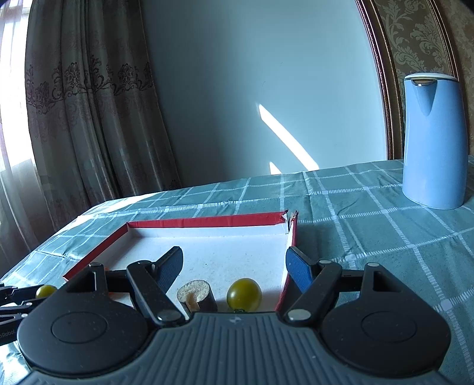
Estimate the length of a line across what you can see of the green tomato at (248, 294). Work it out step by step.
Real span ~ 3.4 cm
Opposite edges: (226, 294), (262, 294)
Span in the image = 262 - 226 = 36 px
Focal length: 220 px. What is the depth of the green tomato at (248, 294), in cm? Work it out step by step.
Distance from the camera = focal length * real span / span in the image = 220 * 3.4 / 36 = 20.8 cm
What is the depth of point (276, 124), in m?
1.028
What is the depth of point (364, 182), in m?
0.431
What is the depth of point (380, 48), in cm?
57.3
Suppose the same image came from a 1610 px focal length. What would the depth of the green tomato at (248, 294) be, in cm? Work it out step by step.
Distance from the camera = focal length * real span / span in the image = 1610 * 3.4 / 36 = 152.1 cm
